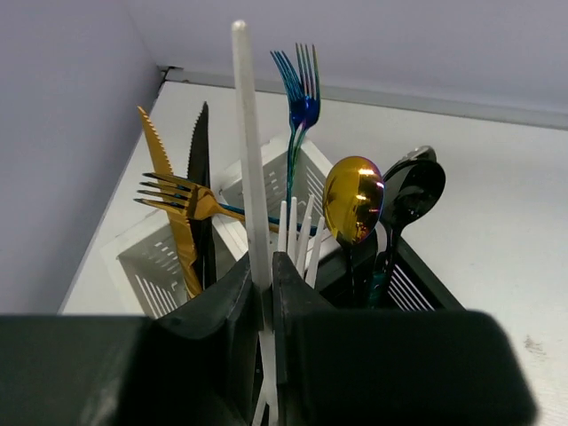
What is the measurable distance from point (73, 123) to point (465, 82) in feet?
1.55

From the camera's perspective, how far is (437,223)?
0.38 m

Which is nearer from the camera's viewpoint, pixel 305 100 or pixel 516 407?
pixel 516 407

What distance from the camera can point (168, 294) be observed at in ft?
1.07

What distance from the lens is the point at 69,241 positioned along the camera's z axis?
42.2cm

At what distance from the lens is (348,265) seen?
23.7cm

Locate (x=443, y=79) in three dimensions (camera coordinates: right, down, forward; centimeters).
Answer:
(20.2, -17.3, 42.7)

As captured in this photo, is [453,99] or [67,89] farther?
[453,99]

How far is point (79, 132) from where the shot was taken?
409 mm

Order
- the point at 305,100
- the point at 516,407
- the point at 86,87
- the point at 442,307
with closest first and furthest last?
the point at 516,407 → the point at 442,307 → the point at 305,100 → the point at 86,87

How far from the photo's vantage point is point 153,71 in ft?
1.74

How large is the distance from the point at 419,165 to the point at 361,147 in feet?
0.80

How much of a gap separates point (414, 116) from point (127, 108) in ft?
1.27

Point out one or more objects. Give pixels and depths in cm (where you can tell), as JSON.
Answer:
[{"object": "blue fork", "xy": [301, 98], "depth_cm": 25.9}, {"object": "white plastic handle", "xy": [246, 151]}]

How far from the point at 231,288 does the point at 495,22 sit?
1.316ft

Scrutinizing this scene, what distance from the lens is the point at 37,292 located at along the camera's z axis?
1.273 feet

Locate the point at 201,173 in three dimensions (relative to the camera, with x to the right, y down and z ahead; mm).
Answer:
(-55, -31, 240)

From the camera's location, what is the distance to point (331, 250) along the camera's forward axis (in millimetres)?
243
